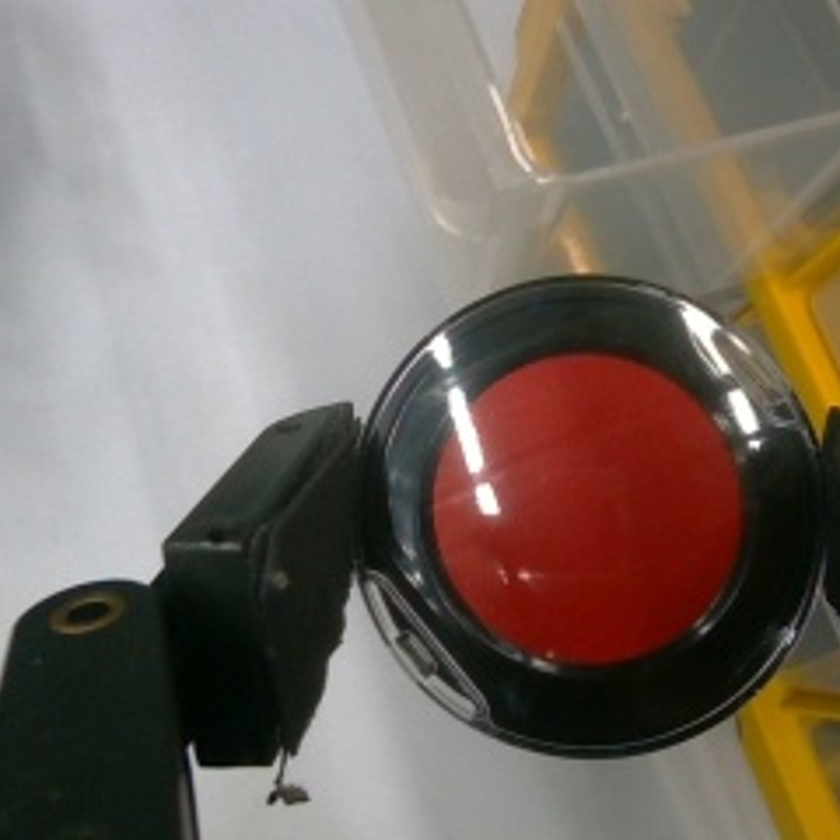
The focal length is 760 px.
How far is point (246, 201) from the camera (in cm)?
31.0
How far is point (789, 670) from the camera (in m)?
0.262
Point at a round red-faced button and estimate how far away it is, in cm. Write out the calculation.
Location: (586, 477)
Edge pixels: (432, 509), (740, 509)
Span in pixels = 740 - 432 = 308 px
Physical span ~ 3.3 cm
Depth = focal length * physical span / span in pixels = 760 * 3.3 / 308 = 8.1 cm
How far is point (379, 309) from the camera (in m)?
0.308
